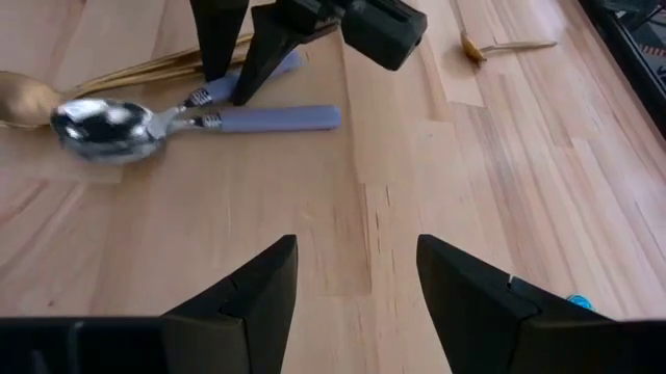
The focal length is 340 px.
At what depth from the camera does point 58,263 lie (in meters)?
0.15

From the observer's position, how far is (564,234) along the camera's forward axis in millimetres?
262

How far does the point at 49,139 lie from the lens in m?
0.18

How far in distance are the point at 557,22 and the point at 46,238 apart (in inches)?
22.22

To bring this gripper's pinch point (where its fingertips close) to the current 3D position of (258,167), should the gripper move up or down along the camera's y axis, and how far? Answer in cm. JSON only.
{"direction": "up", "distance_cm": 3.2}

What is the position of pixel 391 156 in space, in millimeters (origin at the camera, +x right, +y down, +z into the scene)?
(44, -24, 245)

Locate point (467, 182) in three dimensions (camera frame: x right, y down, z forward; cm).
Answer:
(10.4, -0.5, 25.6)

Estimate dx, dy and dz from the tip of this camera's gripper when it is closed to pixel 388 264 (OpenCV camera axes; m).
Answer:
(0.025, 0.028, 0.096)

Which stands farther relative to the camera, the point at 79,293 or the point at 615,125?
the point at 615,125

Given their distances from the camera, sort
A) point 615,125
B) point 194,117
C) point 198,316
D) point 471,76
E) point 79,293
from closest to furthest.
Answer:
point 198,316, point 79,293, point 194,117, point 471,76, point 615,125

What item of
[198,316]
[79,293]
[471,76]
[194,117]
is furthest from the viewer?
[471,76]

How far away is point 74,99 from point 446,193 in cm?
24.5

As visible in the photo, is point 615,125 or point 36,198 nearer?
point 36,198

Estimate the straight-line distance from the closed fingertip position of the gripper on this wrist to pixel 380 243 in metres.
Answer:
0.10

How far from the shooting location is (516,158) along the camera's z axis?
0.936 feet

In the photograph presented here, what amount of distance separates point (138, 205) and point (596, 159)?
388 mm

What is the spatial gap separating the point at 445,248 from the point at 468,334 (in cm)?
2.4

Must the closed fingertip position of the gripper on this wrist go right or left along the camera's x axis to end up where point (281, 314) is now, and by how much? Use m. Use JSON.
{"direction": "left", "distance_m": 0.022}

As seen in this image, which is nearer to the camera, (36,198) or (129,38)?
(36,198)

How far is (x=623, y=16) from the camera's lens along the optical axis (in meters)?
0.47

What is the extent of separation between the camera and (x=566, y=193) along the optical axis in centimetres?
28.5

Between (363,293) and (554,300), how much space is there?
136mm

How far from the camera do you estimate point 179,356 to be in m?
0.04

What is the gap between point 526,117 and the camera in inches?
12.47

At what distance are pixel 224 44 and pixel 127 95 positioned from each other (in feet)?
0.22

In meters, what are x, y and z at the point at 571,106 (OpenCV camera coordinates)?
(0.254, -0.087, 0.351)

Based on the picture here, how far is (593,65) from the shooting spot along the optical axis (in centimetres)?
40.8
